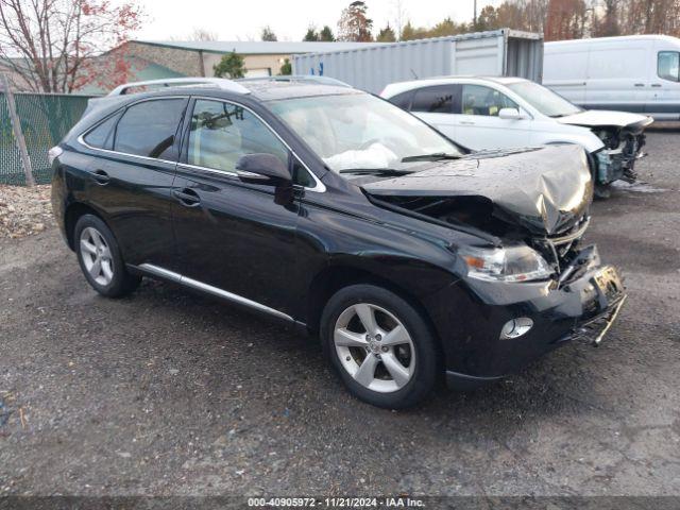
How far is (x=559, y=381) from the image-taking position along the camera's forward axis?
339 cm

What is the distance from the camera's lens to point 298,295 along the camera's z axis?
3.42 m

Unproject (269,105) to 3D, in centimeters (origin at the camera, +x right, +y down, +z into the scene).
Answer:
(-46, -97, 370)

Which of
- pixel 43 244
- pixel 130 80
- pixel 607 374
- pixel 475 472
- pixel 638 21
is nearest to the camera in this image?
pixel 475 472

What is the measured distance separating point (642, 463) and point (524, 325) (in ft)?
2.72

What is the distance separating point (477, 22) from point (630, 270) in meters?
47.5

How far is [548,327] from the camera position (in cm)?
285

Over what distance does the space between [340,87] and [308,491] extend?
3115 millimetres

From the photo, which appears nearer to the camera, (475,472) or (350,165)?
(475,472)

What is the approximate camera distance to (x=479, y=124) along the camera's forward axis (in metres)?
8.88

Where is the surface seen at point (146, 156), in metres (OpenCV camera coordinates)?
(-1.46, -0.74, 4.28)

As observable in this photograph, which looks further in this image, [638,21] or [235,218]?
[638,21]

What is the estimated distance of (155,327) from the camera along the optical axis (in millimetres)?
4426

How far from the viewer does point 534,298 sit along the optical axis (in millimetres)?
2801

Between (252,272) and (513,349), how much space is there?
168 cm

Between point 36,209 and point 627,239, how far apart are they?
796 cm

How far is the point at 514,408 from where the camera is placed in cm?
317

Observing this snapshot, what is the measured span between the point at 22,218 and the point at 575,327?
25.2 ft

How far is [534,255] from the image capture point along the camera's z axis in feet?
9.67

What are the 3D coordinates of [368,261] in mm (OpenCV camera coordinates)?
(149, 36, 3000)

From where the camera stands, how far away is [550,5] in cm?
4134

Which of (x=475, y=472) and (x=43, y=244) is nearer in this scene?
(x=475, y=472)

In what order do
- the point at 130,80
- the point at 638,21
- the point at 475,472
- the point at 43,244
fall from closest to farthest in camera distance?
the point at 475,472
the point at 43,244
the point at 130,80
the point at 638,21
